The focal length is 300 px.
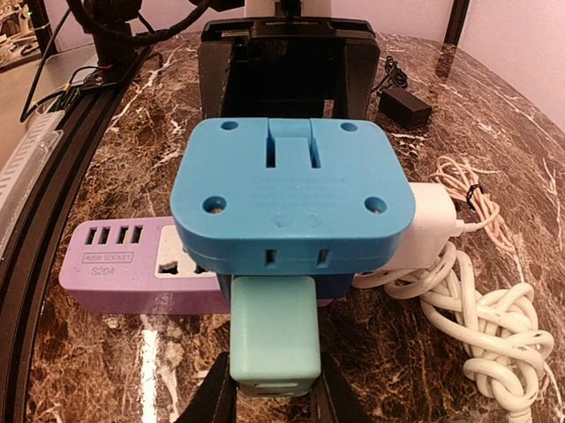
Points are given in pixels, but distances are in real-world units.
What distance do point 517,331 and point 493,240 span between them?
0.370 ft

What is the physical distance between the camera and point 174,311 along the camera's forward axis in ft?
0.513

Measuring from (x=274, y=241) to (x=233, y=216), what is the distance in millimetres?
11

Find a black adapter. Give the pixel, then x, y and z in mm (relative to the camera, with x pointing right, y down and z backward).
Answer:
(402,106), at (134, -112, -286)

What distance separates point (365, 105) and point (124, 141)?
23.8 centimetres

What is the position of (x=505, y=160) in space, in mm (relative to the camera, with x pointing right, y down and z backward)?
(263, -59, -272)

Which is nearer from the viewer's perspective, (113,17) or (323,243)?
(323,243)

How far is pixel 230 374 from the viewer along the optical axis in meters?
0.073

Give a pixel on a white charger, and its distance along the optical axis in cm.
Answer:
[424,221], 11.1 cm

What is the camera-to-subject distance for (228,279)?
0.090m

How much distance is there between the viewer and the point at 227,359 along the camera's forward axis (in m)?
0.086

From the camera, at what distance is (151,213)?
0.688ft

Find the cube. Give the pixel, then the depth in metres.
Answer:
(275,330), 0.078 metres

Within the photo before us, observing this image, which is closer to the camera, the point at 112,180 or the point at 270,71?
the point at 270,71

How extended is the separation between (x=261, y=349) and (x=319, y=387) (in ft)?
0.072

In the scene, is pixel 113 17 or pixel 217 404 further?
pixel 113 17

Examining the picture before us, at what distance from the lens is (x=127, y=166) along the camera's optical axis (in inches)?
9.66

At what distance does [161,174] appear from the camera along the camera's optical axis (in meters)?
0.238

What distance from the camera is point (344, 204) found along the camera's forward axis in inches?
2.85

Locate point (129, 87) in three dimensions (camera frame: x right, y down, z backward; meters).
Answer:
(-0.197, -0.170, -0.356)
